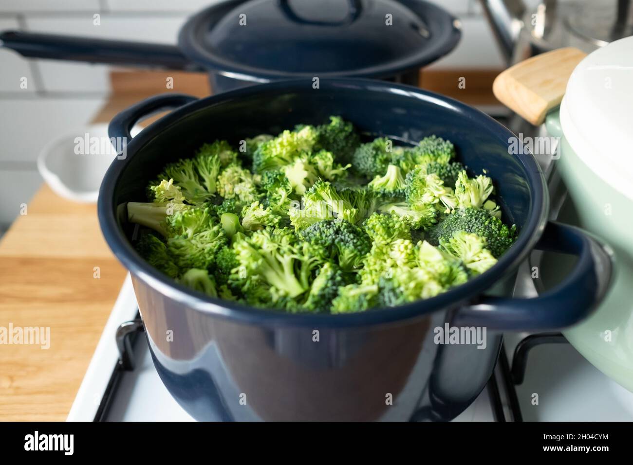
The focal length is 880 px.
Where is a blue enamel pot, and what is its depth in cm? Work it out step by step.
Pixel: (341, 345)
Opposite edges: (109, 246), (603, 292)
Apparent size = sqrt((603 - 109)^2 + (292 - 246)^2) = 496 px
True size: about 25.3 cm
Distance from the camera = focal length * true size / apparent size = 880 * 25.3 / 496 = 44.9 cm
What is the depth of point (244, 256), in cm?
46.7
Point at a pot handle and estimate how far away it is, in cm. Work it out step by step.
Pixel: (555, 298)
Opposite edges: (456, 325), (611, 250)
Apparent size = sqrt((611 - 456)^2 + (325 - 250)^2) = 172 px
True size: about 8.1 cm
Distance from the camera = focal length * true size / apparent size = 880 * 8.1 / 172 = 41.4 cm
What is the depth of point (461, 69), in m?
0.892
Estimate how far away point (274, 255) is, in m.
0.473
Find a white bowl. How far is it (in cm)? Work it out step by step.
Pixel: (77, 163)
Opposite edges: (53, 190), (107, 124)
Apparent size = sqrt((107 - 53)^2 + (190 - 124)^2) = 85 px
True size: about 7.4 cm
Distance from the camera = focal length * true size / apparent size = 880 * 7.4 / 85 = 76.6 cm
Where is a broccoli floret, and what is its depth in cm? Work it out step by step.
Pixel: (278, 261)
Opposite edges: (233, 247), (313, 271)
Apparent size = sqrt((313 - 233)^2 + (271 - 247)^2) = 84 px
True size: about 4.4 cm
Distance from the camera = focal length * true size / apparent size = 880 * 4.4 / 84 = 46.1 cm
